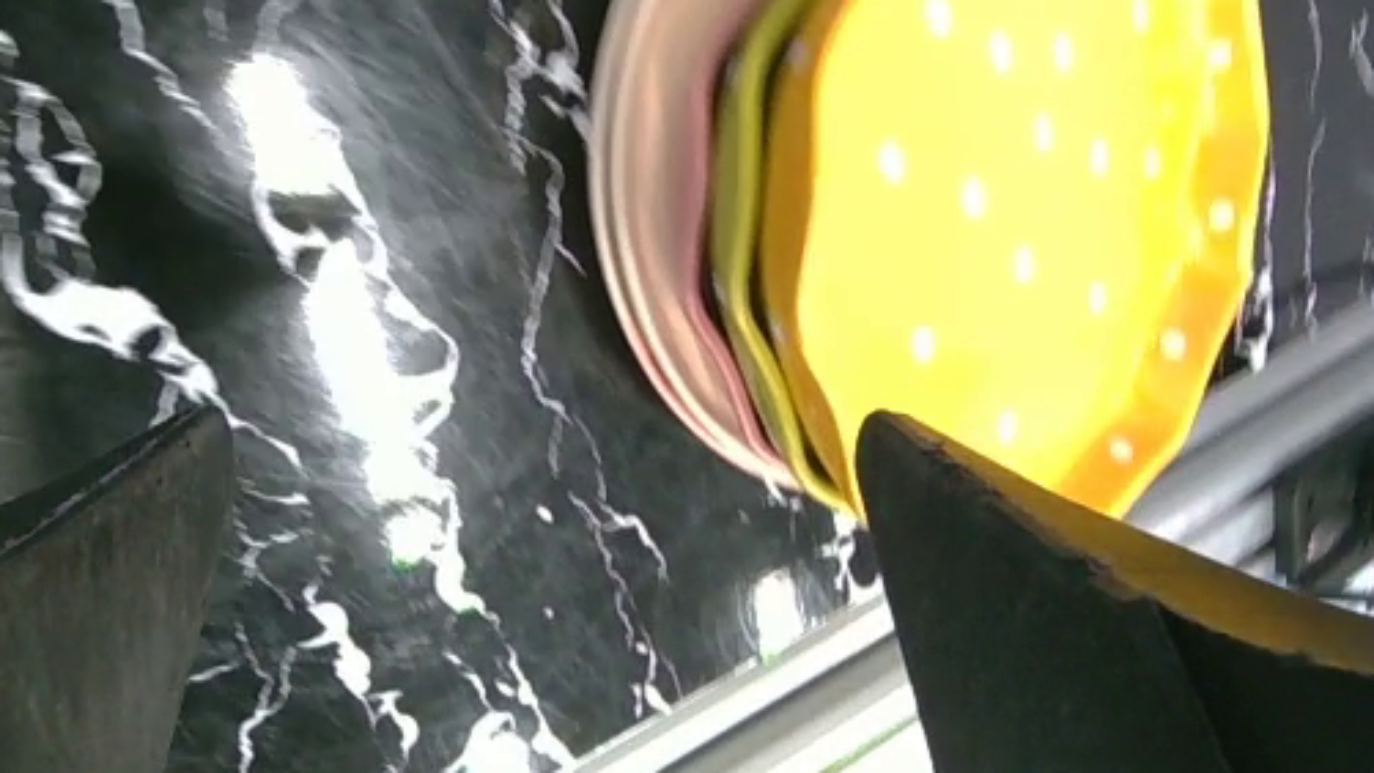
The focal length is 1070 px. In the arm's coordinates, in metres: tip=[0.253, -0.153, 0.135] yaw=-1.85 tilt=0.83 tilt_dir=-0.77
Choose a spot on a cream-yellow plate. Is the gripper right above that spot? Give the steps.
Cream-yellow plate: pixel (1021, 130)
Where the gripper would land: (323, 296)
Gap right in the image ≈ 0.160 m
Gap up in the image ≈ 0.042 m
Image right, in the arm's axes = (cos(yaw), sin(yaw)) = (cos(-1.85), sin(-1.85)) = (-0.276, -0.961)
Image up, in the arm's axes = (-sin(yaw), cos(yaw)) = (0.961, -0.276)
Move = gap right × image right + gap up × image up = 0.160 × (-0.276, -0.961) + 0.042 × (0.961, -0.276) = (-0.004, -0.165) m
Goal = tip + move = (0.253, -0.153) + (-0.004, -0.165) = (0.249, -0.318) m
Distance to move = √((-0.004)² + (-0.165)²) = 0.165 m
Lined up (within 0.02 m)? 0.165 ≥ 0.02, so no
